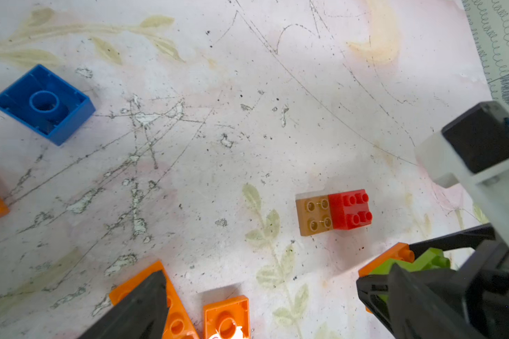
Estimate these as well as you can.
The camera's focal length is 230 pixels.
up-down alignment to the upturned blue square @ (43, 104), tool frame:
48 mm up
